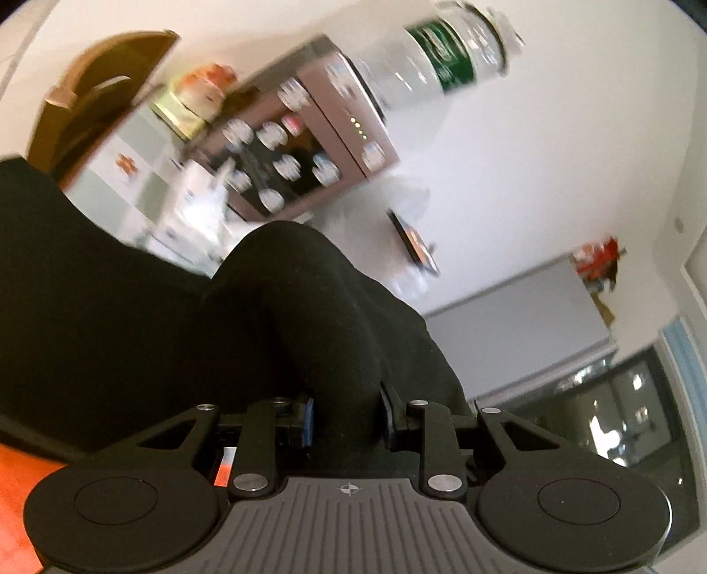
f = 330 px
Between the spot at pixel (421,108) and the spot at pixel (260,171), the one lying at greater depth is the spot at pixel (421,108).
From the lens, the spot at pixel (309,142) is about 54.6 centimetres away.
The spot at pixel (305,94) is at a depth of 47.5 centimetres.
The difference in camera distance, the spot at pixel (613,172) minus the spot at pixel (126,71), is 63.5 centimetres.
